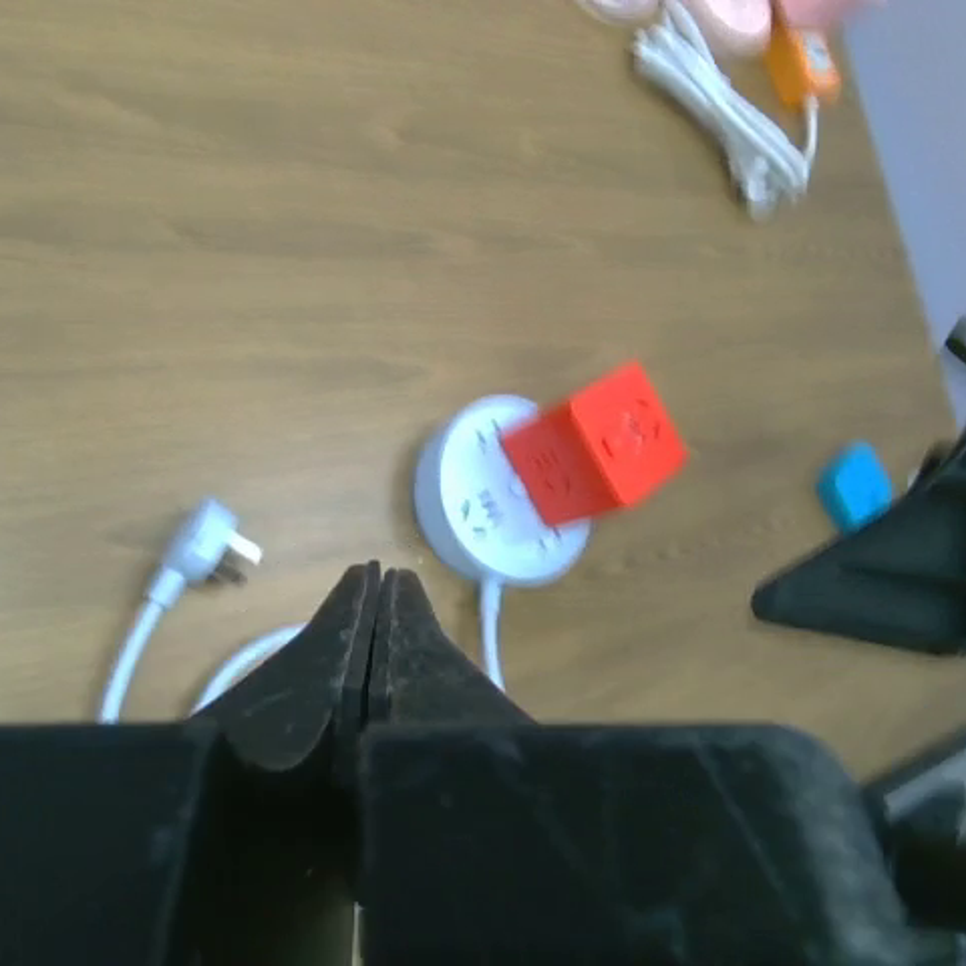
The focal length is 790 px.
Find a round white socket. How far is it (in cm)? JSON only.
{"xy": [477, 518], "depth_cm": 39.7}
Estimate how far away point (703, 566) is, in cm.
51.5
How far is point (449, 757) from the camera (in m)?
0.03
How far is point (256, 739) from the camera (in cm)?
7.1
